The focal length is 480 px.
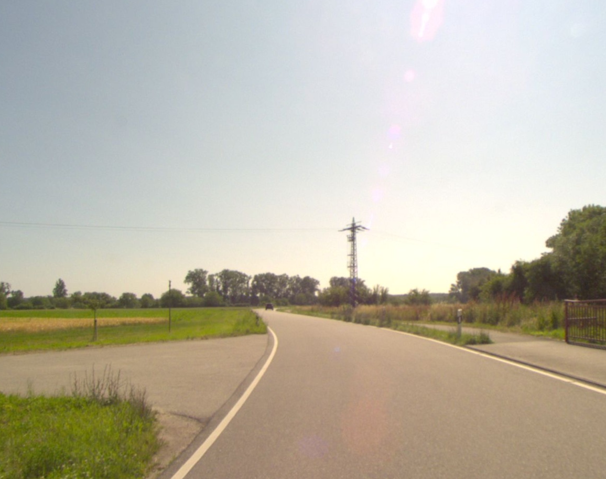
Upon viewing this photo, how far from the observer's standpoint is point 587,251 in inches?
2161

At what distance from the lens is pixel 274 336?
2243 cm

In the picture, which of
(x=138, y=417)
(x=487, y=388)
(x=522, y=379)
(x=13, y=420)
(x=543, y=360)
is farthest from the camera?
(x=543, y=360)

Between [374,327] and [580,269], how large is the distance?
44343 mm

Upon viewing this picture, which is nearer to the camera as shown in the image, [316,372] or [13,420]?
[13,420]

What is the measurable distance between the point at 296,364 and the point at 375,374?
2935 millimetres

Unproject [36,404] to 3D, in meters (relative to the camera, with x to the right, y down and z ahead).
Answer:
(-4.37, 2.78, 8.12)

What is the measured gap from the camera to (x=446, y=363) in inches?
427

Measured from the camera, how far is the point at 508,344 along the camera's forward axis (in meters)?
14.0

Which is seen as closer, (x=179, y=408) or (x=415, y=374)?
(x=179, y=408)

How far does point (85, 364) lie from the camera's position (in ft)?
46.1

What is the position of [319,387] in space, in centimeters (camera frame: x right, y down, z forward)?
(34, 279, 870)

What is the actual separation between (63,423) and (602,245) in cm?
6280

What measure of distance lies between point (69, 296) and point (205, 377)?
18.5 metres

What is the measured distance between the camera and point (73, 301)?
86.5 feet

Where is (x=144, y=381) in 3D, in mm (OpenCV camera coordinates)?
(-3489, 3212, 10772)

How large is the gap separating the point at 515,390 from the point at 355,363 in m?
4.84

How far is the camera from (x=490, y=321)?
21819 mm

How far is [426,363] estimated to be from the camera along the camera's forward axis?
11.0 m

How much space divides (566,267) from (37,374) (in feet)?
215

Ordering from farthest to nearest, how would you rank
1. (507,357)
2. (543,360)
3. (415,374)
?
1. (507,357)
2. (543,360)
3. (415,374)

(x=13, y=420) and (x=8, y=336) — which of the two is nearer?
(x=13, y=420)

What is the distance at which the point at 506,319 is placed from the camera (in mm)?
20742
